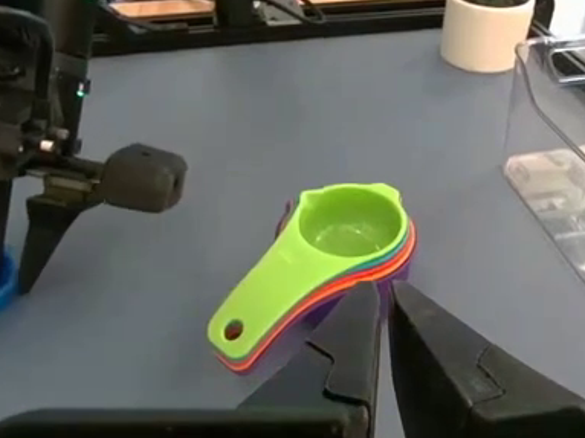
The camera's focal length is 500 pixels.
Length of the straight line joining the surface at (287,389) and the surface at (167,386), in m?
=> ~0.26 meters
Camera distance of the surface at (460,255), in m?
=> ~0.35 meters
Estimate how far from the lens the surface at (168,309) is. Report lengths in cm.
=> ~34 centimeters
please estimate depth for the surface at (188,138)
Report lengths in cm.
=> ~48 centimeters
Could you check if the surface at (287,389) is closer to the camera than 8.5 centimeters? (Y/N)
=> Y
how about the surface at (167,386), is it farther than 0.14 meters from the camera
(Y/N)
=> Y
